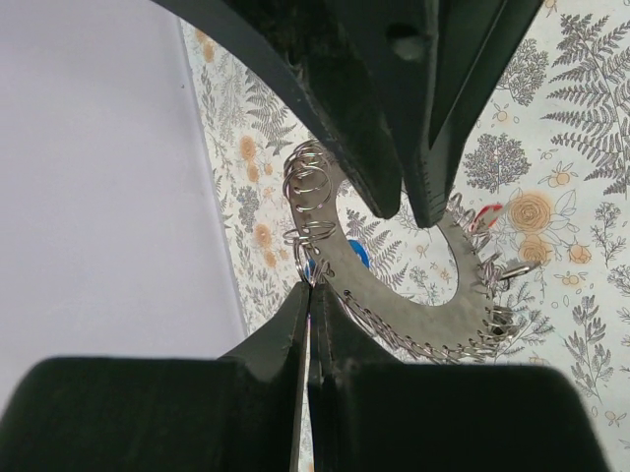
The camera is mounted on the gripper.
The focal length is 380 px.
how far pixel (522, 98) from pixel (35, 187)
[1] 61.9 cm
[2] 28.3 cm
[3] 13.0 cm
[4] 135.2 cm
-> [1]
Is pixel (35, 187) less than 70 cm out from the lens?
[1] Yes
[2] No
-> [1]
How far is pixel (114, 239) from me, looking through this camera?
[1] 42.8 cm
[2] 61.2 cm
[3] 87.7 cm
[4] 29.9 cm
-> [2]
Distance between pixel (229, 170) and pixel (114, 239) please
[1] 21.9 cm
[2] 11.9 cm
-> [1]
